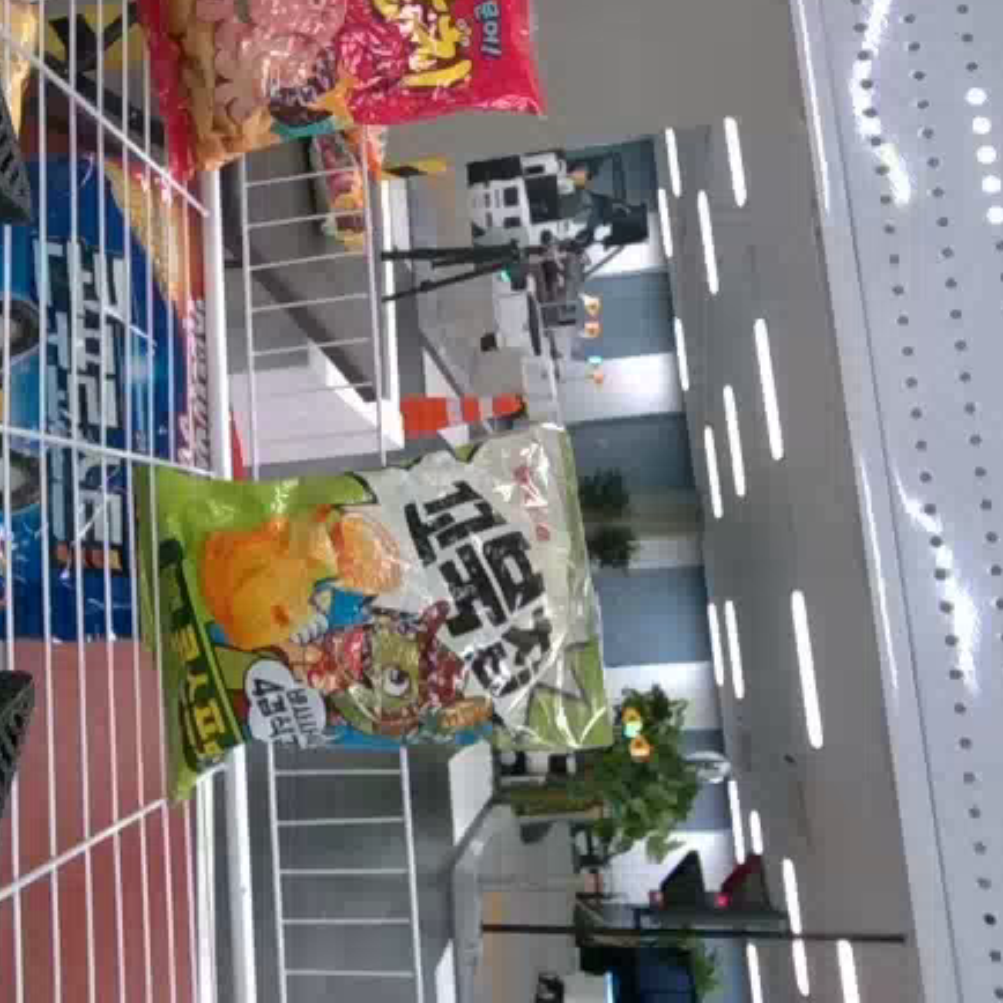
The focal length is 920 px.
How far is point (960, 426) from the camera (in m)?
0.44
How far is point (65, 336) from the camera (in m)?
0.50
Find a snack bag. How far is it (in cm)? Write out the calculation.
Location: (306, 15)
Edges: (150, 33), (527, 3)
Apparent size = sqrt((527 - 150)**2 + (33 - 3)**2) = 378 px
Actual size ~ 21.6 cm
Distance from the camera = focal length * actual size / apparent size = 920 * 21.6 / 378 = 52.6 cm
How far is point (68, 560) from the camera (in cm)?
47.7
